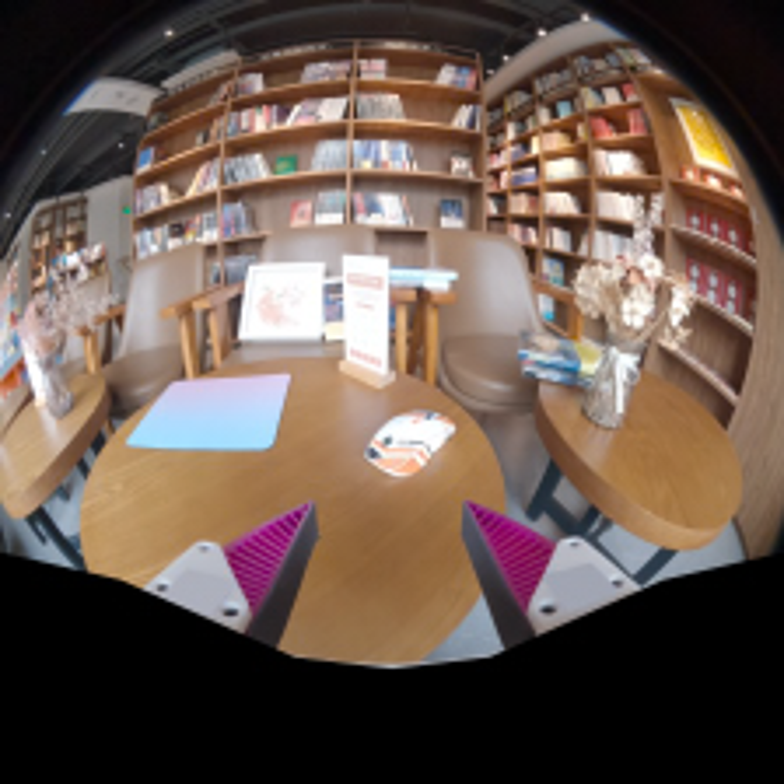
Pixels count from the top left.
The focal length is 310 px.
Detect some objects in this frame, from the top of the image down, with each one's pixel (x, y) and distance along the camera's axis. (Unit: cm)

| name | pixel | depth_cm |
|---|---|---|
| book | [285, 166] | 154.3 |
| book | [460, 166] | 155.8 |
| book | [302, 208] | 177.5 |
| book | [330, 208] | 161.7 |
| book | [453, 215] | 178.7 |
| brown leather chair | [327, 243] | 101.6 |
| white sign stand | [365, 278] | 46.0 |
| book | [334, 285] | 99.5 |
| white framed picture | [281, 299] | 97.4 |
| brown leather chair | [477, 334] | 107.9 |
| brown leather chair | [148, 358] | 86.0 |
| glass flower vase | [607, 404] | 40.2 |
| blue pink mouse pad | [211, 414] | 41.5 |

